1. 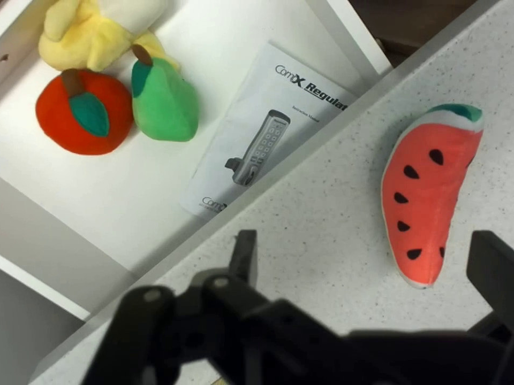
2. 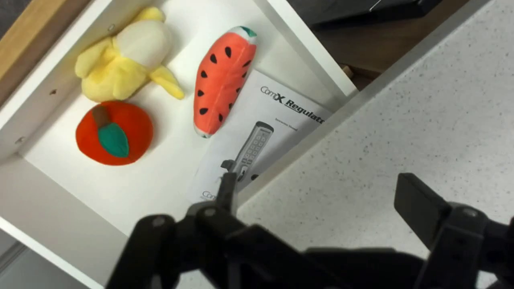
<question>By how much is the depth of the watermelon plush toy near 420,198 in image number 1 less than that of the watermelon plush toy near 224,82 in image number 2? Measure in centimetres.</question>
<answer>7.5</answer>
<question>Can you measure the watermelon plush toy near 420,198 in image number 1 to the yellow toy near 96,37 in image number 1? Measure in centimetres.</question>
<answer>28.8</answer>
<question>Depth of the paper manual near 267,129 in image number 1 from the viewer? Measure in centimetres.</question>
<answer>43.1</answer>
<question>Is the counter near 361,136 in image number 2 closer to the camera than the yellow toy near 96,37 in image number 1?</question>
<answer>yes</answer>
